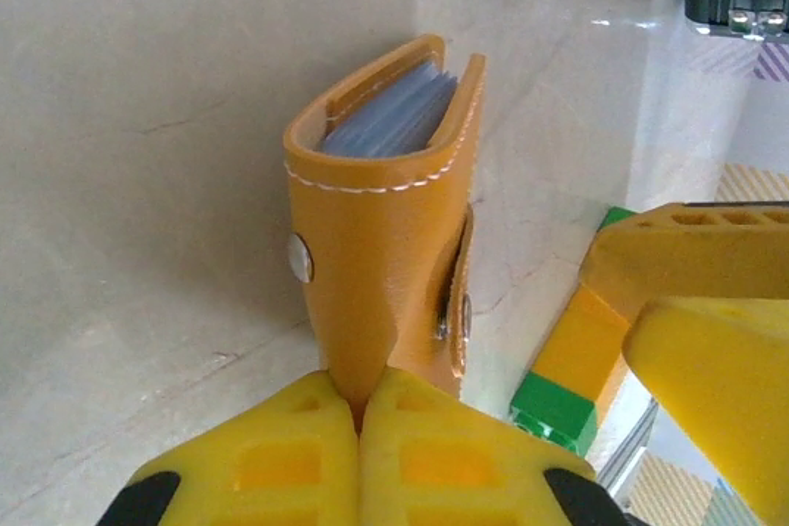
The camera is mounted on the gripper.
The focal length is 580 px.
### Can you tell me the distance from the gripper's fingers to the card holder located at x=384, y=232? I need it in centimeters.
About 3.6 cm straight-line.

